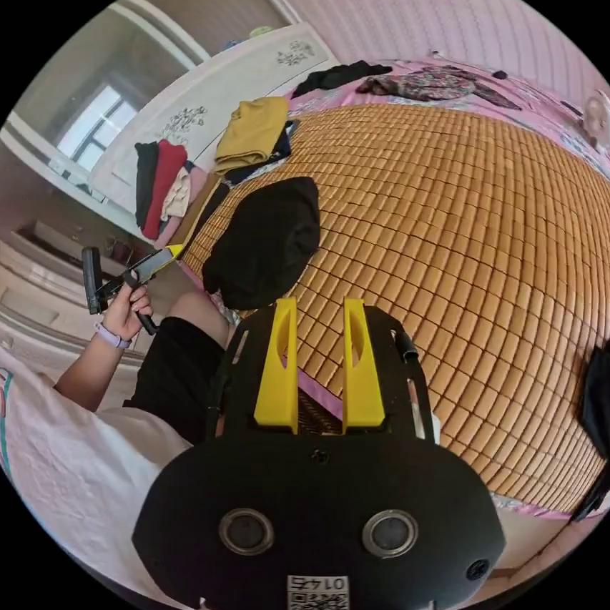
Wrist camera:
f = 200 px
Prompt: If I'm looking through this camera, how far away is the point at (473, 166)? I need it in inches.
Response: 9.5 in

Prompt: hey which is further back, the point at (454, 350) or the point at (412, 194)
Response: the point at (412, 194)

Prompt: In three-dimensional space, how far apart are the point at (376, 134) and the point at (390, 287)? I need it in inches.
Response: 16.7 in

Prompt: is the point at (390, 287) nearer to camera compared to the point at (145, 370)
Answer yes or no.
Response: yes

